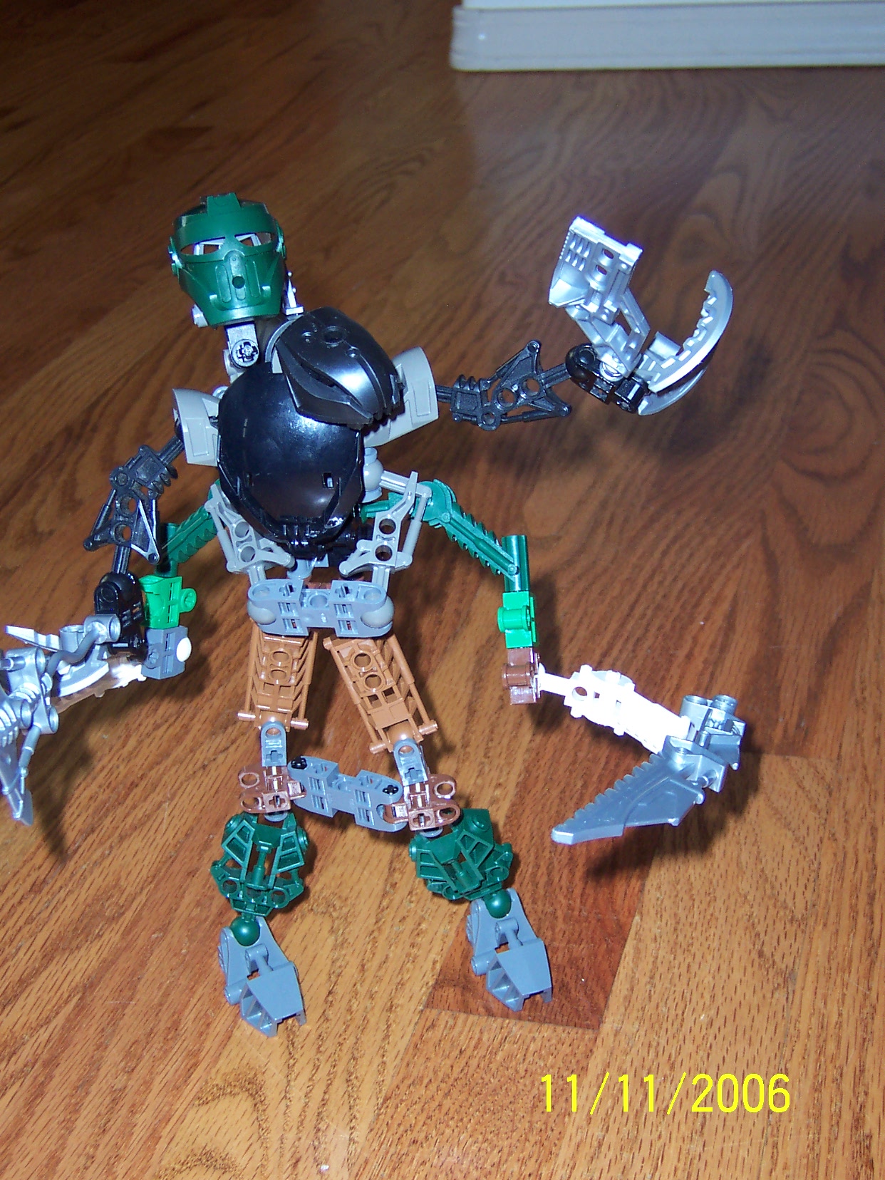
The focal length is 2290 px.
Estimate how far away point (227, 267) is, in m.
0.597
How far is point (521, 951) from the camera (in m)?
0.722
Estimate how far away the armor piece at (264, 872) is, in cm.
72.6
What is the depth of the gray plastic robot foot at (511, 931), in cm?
73.4
